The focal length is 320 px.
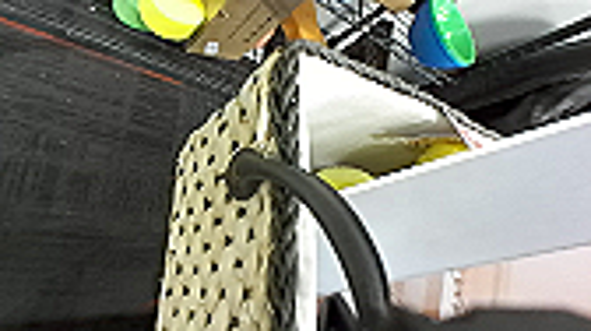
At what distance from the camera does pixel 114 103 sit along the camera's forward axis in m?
0.775

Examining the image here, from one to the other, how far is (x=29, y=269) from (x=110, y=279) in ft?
0.489

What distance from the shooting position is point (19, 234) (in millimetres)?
619

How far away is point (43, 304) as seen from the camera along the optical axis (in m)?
0.624

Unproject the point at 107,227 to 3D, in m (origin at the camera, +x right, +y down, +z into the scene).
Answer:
(-0.421, 0.121, 0.718)

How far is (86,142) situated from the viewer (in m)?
0.720

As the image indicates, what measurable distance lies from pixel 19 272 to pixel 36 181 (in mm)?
182

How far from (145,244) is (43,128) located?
336 mm

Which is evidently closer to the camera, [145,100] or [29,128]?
[29,128]

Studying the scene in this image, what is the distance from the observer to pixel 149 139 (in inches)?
32.05

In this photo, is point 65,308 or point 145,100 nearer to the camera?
point 65,308

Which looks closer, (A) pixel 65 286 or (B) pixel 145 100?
(A) pixel 65 286

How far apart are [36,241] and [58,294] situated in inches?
4.57

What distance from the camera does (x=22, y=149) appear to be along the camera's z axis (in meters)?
0.645

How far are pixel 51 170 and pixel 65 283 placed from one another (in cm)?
23.9

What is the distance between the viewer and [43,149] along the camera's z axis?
2.190 ft

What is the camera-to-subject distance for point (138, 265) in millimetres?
747

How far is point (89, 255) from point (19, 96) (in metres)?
0.365

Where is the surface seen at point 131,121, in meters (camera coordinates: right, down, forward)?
(-0.403, -0.133, 0.793)

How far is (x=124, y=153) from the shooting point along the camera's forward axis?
0.770 m

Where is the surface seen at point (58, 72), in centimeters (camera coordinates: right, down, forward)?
(-53.0, -23.2, 71.1)
